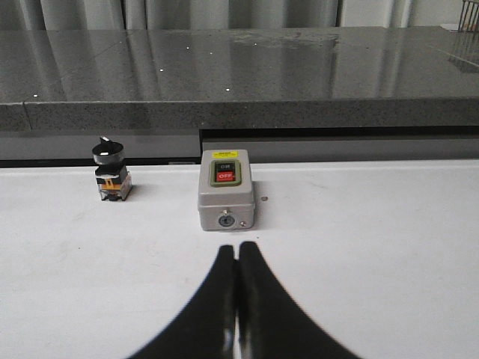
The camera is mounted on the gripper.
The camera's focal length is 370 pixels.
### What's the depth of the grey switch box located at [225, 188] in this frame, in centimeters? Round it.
38 cm.

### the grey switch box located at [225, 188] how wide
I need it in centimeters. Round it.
6 cm.

